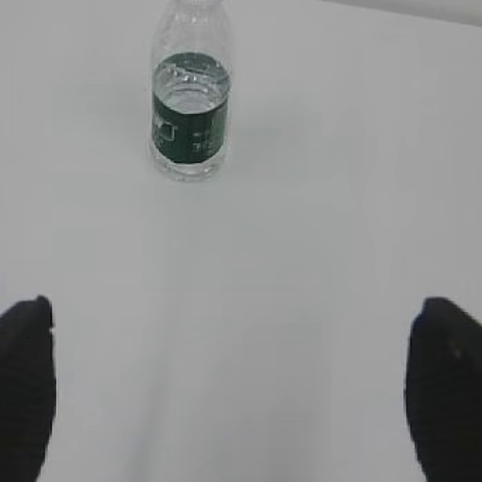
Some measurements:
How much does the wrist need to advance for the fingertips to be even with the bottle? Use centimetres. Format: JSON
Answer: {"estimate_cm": 34.2}
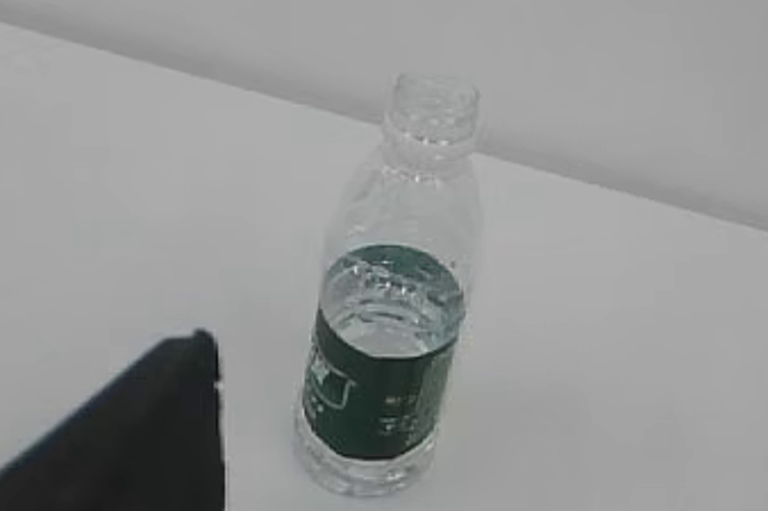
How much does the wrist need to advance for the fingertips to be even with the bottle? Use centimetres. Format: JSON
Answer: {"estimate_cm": 24.2}
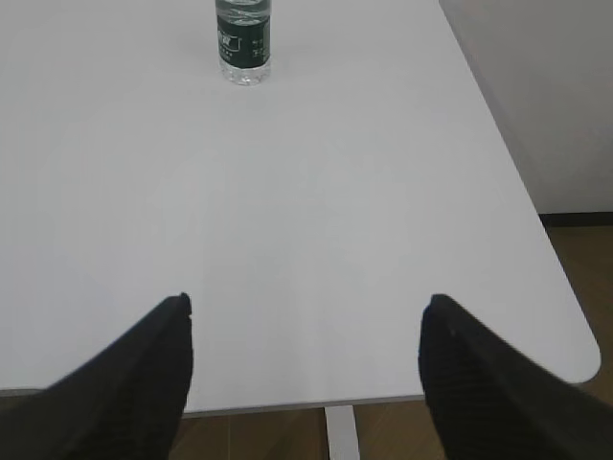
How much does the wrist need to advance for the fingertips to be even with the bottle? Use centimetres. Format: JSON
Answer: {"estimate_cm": 43.3}
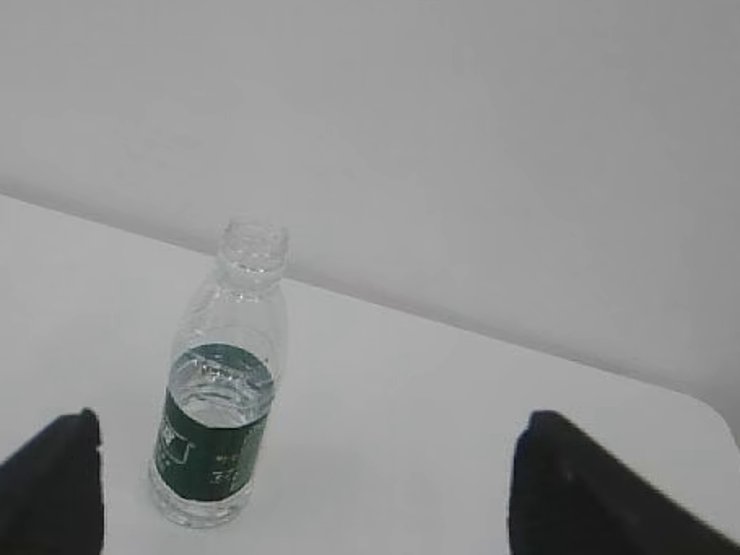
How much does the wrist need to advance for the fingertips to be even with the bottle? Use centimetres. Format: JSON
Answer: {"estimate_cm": 23.4}
